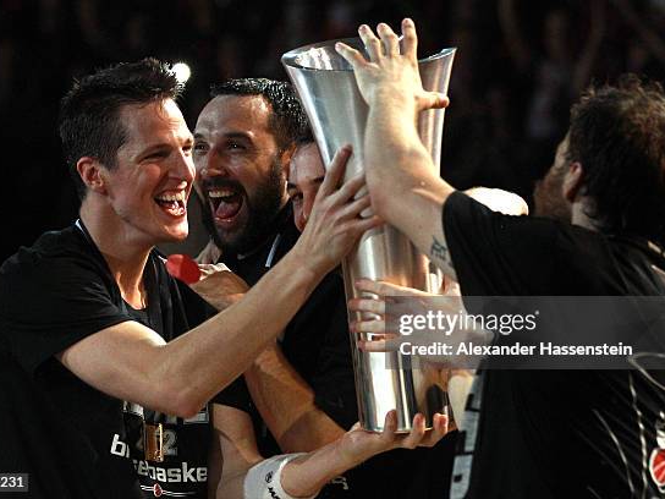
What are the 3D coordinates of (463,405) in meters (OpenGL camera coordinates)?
(0.27, -0.31, -5.32)

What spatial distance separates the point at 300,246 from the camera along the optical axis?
5343 millimetres

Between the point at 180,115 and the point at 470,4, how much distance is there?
747cm

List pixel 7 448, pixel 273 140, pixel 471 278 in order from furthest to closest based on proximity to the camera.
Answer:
pixel 273 140
pixel 7 448
pixel 471 278

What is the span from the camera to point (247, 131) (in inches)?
303

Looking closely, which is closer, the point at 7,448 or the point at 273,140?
the point at 7,448

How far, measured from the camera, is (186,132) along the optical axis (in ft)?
20.5

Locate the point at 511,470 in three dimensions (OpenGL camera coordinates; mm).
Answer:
(320, -394, -4705)

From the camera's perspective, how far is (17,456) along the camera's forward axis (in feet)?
18.9

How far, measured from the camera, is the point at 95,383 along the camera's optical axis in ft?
18.2

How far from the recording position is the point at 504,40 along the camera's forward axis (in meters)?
13.4

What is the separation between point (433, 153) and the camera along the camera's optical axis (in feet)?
17.2

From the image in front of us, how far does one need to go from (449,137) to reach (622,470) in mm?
8175

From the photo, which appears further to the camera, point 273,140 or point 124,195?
point 273,140

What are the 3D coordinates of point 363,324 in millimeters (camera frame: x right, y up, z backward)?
(62, -148, -5200)

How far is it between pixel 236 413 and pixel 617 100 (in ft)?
6.02

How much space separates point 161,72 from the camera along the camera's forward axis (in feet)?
20.4

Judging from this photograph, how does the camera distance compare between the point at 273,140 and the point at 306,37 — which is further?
the point at 306,37

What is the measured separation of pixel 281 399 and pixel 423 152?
1514 millimetres

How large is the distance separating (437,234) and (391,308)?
0.47 metres

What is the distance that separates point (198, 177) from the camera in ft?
26.1

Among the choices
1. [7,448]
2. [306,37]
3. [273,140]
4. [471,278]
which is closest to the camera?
[471,278]

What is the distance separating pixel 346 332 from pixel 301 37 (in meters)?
7.14
